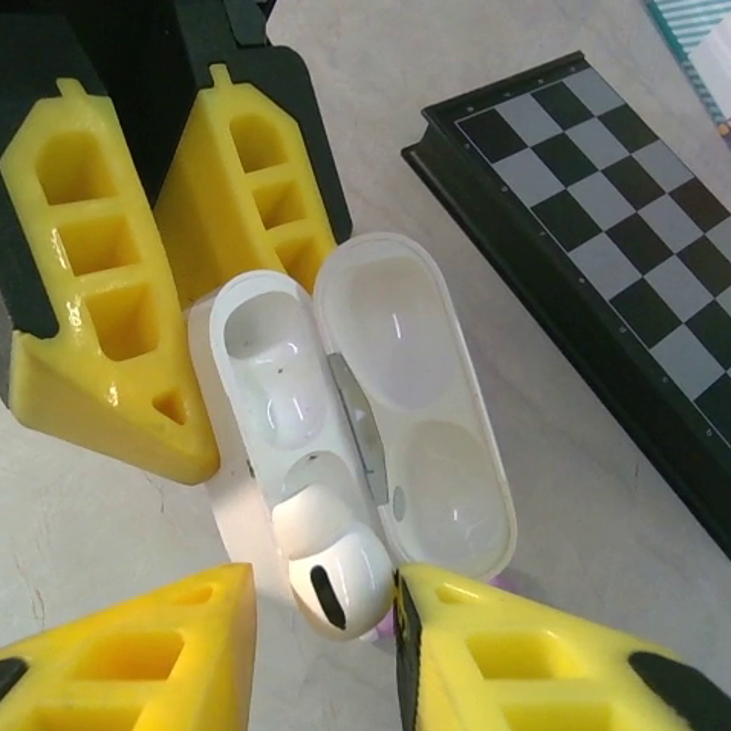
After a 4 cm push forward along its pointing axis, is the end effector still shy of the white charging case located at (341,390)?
nope
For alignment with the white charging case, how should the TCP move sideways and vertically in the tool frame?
right: 0 cm; up: 3 cm
